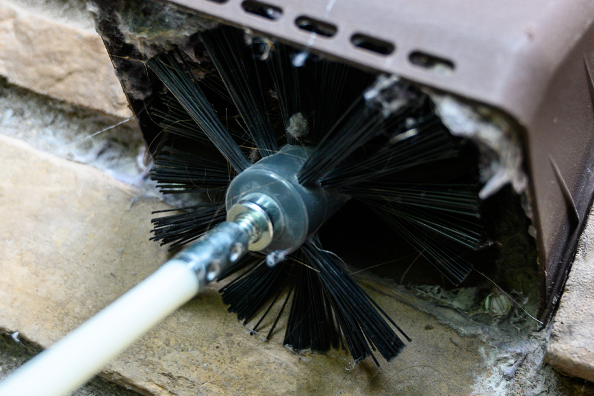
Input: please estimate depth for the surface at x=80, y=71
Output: 36.1 cm.
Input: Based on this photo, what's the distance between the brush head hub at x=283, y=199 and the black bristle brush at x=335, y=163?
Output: 1.8 cm.
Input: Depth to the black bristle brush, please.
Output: 28.4 cm.
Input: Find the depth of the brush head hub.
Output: 28.7 cm.
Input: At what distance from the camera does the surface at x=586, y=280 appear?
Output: 29.5 cm.
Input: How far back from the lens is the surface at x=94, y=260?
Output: 33.6 cm.
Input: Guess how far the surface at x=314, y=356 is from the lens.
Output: 31.4 cm.
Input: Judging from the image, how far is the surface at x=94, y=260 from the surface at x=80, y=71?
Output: 6.9 cm.
